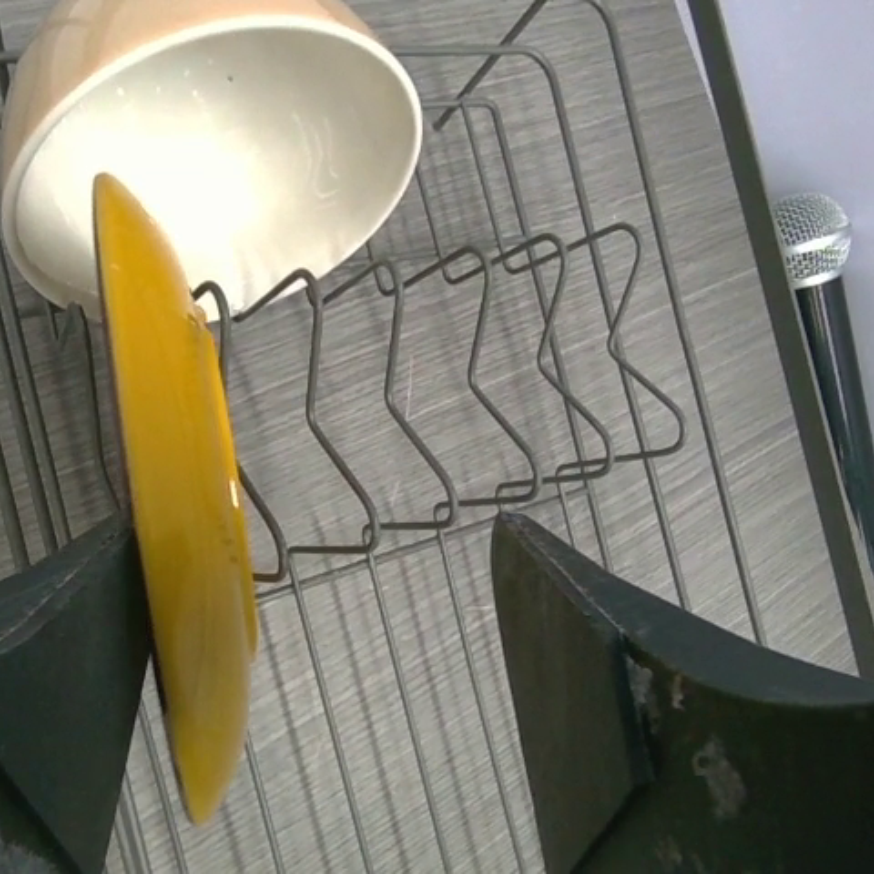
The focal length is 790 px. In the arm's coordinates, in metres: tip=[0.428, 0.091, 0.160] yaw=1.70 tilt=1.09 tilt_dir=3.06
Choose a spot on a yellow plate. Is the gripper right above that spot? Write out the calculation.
Yellow plate: pixel (177, 436)
Where the gripper would land: (184, 548)
Offset right in the picture ≈ -0.029 m
Offset up in the picture ≈ 0.016 m
Picture right, in the arm's axes = (cos(yaw), sin(yaw)) = (cos(1.70), sin(1.70)) = (-0.129, 0.992)
Picture up, in the arm's axes = (-sin(yaw), cos(yaw)) = (-0.992, -0.129)
Move = offset right × picture right + offset up × picture up = -0.029 × (-0.129, 0.992) + 0.016 × (-0.992, -0.129) = (-0.012, -0.031) m
Target = tip + move = (0.428, 0.091) + (-0.012, -0.031) = (0.416, 0.060) m
Distance to move = √((-0.012)² + (-0.031)²) = 0.033 m
Lined up (within 0.02 m)? 0.033 ≥ 0.02, so no
